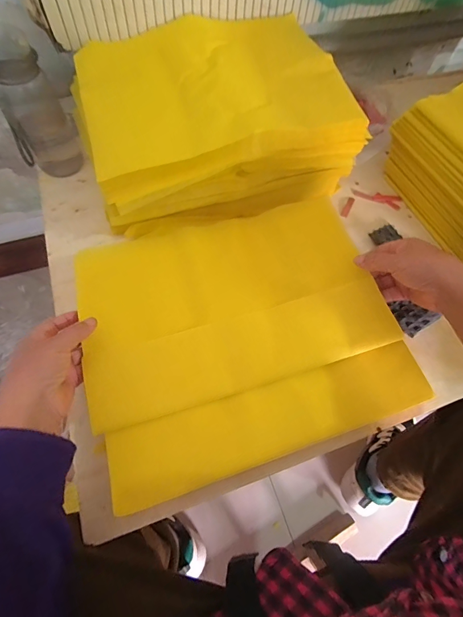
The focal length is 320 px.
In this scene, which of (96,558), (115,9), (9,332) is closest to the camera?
(96,558)

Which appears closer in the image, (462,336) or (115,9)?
(462,336)

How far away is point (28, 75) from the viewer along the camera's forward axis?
0.43 meters

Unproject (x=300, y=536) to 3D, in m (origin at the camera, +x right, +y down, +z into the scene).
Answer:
(0.148, 0.484, 0.689)

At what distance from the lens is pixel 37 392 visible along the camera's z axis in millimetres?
275

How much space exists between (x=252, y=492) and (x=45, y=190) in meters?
0.72

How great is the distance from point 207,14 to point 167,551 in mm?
847

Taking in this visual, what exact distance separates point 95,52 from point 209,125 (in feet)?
0.73

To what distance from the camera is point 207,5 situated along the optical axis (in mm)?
494

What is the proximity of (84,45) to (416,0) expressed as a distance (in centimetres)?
59.9

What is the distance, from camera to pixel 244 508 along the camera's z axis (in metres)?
0.70

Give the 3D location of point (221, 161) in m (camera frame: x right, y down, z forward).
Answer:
(-0.012, -0.187, 0.410)

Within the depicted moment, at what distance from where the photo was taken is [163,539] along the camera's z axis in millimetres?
523

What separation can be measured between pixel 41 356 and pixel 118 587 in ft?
0.80

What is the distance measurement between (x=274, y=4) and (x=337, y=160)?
29.5 cm

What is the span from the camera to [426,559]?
300mm

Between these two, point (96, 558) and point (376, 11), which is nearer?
point (96, 558)

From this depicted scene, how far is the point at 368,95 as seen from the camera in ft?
2.07

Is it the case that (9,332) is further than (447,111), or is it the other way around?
(9,332)

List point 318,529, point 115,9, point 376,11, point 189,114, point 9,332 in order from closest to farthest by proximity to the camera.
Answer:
point 189,114 < point 115,9 < point 376,11 < point 318,529 < point 9,332

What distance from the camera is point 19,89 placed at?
0.44 metres

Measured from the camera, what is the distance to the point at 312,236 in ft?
1.44

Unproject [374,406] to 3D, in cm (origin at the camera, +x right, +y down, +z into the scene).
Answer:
(15.7, 10.8, 35.7)
